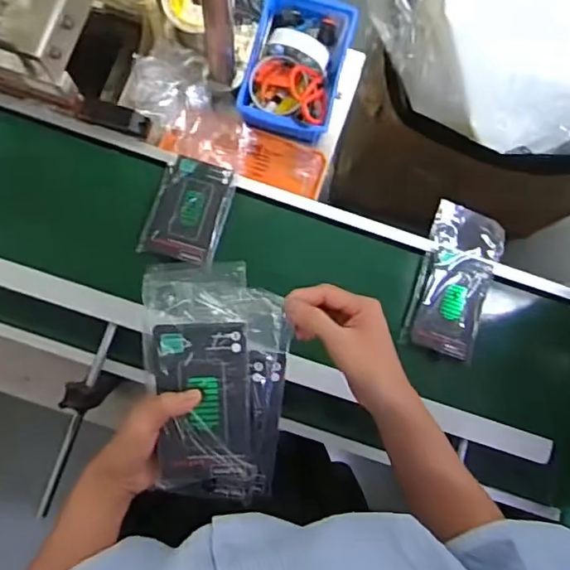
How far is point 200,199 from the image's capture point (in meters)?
0.737

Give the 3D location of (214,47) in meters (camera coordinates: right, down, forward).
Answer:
(-0.094, -0.316, 0.764)

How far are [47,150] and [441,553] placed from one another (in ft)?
2.296

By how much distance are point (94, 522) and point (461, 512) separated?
308 millimetres

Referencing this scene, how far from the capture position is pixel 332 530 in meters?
0.437

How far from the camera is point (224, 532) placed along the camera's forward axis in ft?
1.472

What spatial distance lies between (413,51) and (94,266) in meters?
0.651

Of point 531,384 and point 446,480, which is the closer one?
point 446,480

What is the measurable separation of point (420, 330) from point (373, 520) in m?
0.319

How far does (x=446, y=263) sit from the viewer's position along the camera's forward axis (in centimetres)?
74.5

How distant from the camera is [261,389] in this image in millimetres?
498

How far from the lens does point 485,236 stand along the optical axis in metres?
0.757

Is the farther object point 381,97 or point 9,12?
point 381,97

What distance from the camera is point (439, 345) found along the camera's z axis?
0.715 meters

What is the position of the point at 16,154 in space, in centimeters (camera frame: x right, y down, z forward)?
(-36.4, -17.7, 77.9)

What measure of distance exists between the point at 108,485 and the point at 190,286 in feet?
0.590

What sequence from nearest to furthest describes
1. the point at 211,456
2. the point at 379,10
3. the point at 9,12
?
the point at 211,456 → the point at 9,12 → the point at 379,10

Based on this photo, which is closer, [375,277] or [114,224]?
[375,277]

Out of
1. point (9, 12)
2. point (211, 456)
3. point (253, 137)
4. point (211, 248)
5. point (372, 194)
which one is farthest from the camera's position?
point (372, 194)

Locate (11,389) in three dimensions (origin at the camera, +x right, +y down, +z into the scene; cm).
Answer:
(-37.6, 14.4, 78.9)

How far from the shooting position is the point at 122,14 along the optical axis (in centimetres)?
79.5

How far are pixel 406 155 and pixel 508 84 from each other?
20.5cm

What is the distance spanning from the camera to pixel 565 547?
455mm
